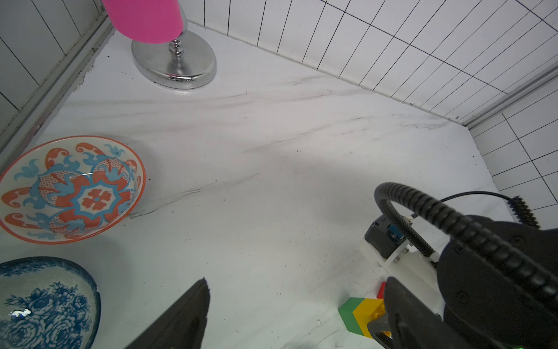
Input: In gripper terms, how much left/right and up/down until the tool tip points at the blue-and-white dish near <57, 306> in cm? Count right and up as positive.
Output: (-24.2, -11.7)
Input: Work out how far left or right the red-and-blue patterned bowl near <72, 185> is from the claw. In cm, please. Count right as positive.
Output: -26.9
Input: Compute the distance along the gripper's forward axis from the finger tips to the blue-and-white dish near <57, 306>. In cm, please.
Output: 6.3
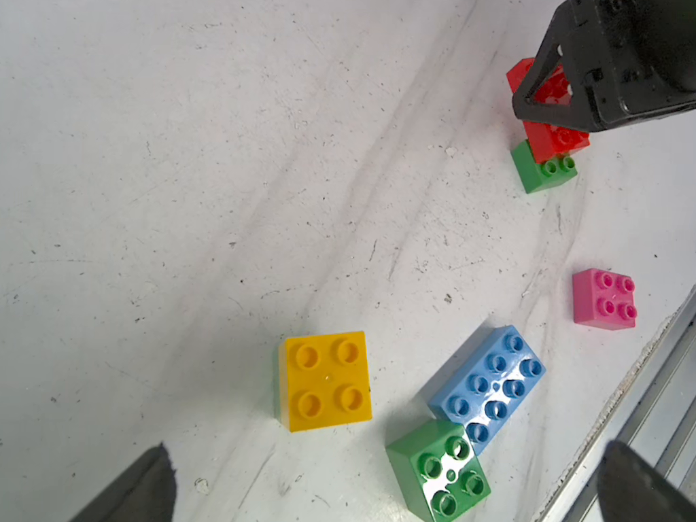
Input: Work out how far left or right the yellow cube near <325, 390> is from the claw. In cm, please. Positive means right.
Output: -1.6
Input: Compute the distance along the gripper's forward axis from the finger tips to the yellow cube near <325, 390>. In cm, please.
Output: 6.1
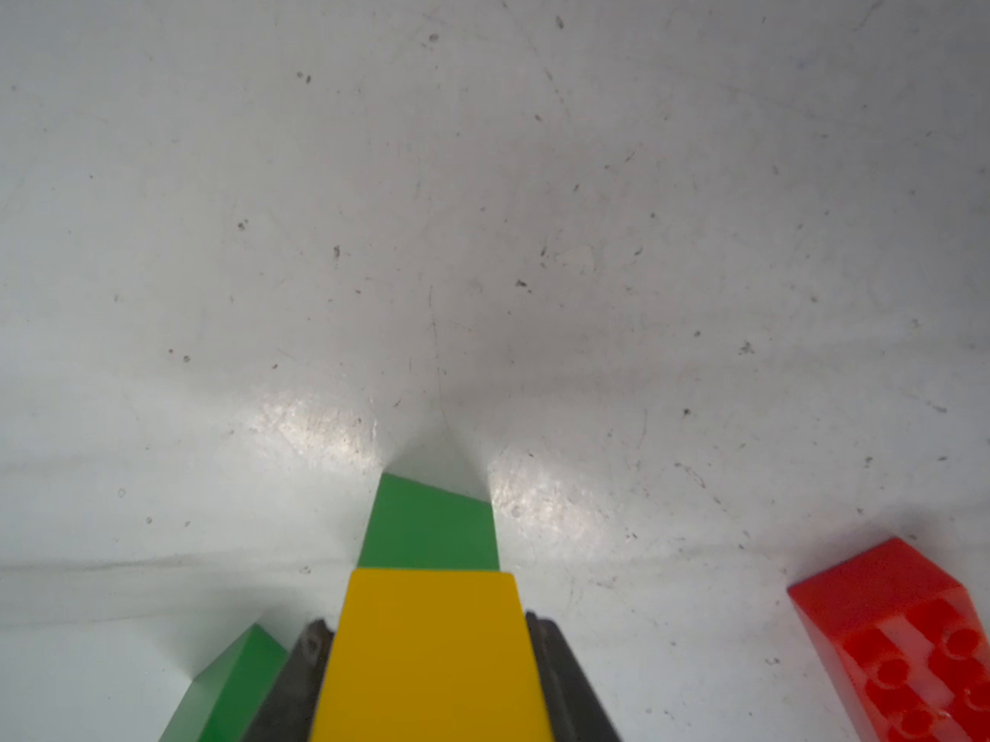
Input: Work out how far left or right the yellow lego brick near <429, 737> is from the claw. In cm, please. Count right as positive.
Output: -0.1
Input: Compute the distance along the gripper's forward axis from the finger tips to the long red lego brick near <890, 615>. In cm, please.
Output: 2.3
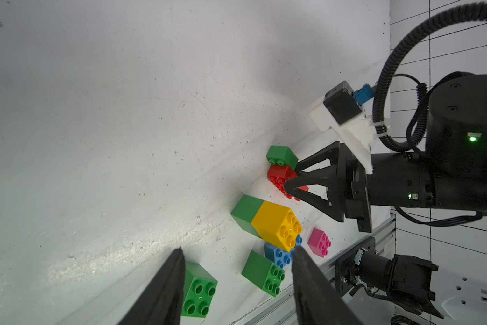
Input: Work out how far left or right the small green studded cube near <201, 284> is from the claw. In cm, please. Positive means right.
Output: -2.7
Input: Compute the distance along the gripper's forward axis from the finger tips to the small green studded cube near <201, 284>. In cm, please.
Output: 5.8
